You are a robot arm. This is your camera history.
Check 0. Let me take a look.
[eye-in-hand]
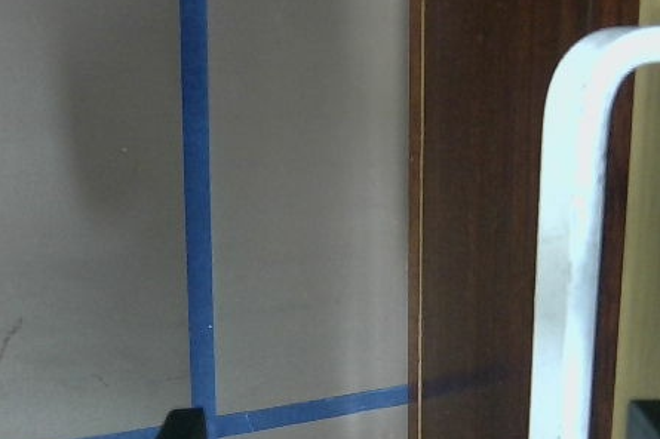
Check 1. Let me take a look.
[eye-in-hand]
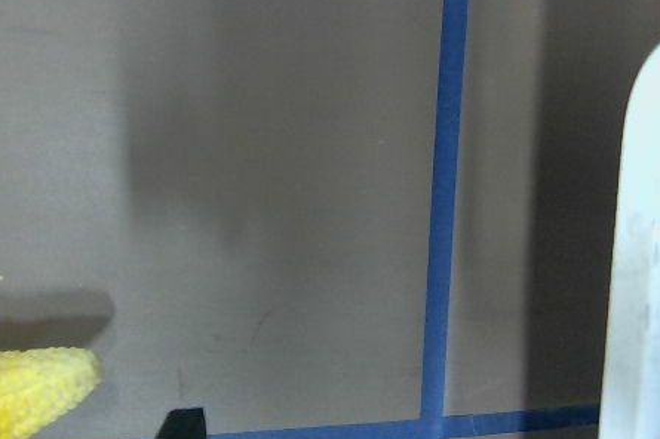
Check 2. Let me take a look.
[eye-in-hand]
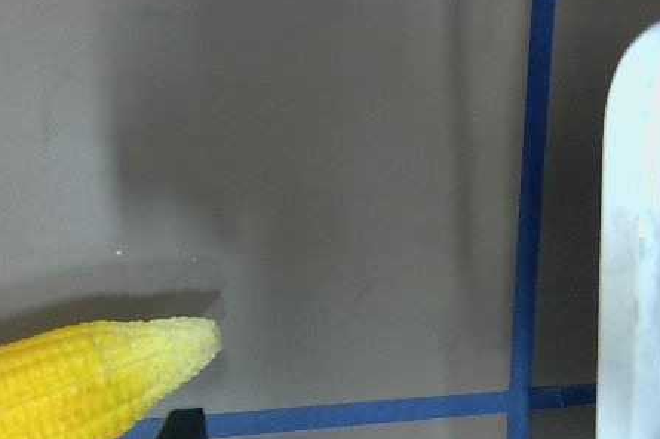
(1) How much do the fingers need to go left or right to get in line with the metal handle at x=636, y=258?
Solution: right by 4 cm
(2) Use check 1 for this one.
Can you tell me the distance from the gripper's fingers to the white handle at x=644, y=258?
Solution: 6 cm
